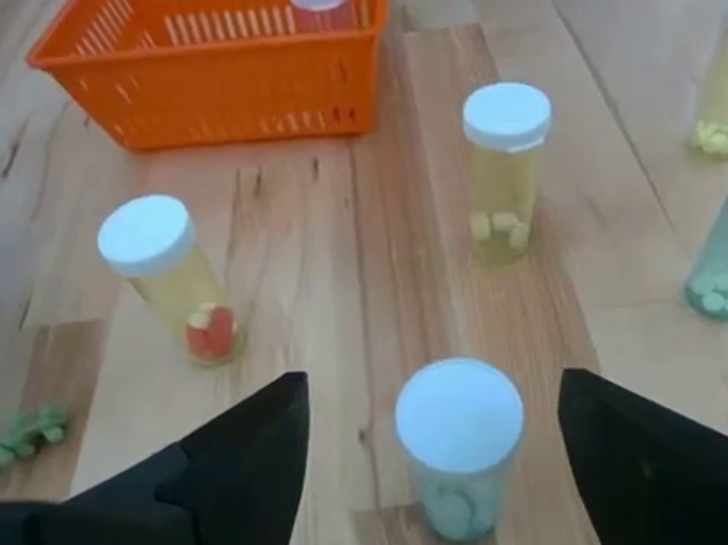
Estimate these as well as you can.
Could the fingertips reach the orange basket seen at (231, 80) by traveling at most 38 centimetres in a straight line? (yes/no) Yes.
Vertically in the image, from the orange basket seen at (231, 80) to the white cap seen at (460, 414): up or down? down
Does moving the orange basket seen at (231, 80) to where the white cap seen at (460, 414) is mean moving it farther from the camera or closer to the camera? closer
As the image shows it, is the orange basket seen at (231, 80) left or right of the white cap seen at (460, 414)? left
